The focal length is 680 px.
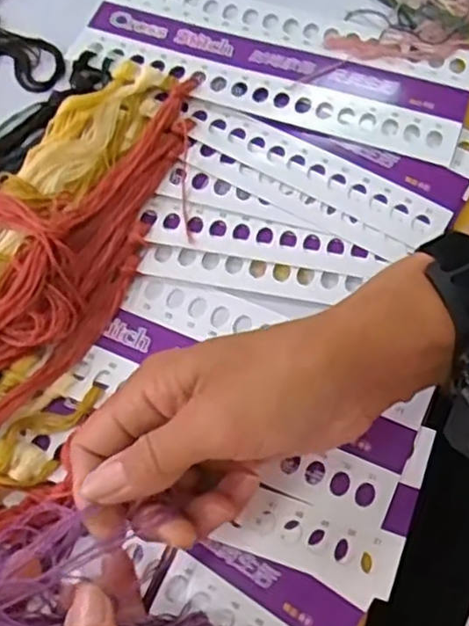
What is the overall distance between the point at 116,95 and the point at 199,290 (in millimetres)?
134

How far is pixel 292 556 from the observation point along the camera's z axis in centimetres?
32.4

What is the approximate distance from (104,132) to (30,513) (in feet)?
0.708

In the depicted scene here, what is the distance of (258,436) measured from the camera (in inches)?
10.24

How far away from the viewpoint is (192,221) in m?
0.397

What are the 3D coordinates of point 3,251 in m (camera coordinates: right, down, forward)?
(-0.123, -0.033, 0.391)

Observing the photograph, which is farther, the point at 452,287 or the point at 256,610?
the point at 256,610

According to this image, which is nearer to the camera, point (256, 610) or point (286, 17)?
point (256, 610)

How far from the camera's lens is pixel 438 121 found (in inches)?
15.53

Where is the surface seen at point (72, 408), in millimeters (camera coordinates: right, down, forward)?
(-83, 50, 368)

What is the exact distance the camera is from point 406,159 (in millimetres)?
390

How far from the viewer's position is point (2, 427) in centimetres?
35.8

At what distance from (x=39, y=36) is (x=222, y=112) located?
136 millimetres

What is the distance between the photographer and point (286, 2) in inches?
17.76

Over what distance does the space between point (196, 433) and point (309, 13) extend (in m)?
0.305

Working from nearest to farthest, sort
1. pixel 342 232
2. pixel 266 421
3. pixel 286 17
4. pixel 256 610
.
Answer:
pixel 266 421
pixel 256 610
pixel 342 232
pixel 286 17

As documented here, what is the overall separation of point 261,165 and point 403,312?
16.7 centimetres

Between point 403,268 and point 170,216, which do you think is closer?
point 403,268

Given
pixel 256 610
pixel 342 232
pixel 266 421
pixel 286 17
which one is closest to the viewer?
pixel 266 421

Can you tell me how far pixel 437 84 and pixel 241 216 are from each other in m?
0.147

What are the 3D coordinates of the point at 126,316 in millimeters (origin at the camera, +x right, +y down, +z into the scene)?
(-57, 2, 384)

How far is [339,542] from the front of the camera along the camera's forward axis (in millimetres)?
324

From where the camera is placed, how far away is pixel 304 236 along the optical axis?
384 millimetres
